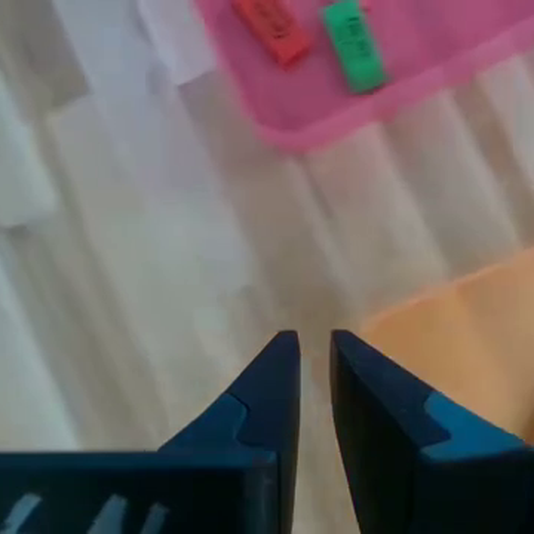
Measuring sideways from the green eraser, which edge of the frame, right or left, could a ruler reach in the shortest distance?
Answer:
right
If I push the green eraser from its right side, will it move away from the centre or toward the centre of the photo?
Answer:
toward the centre
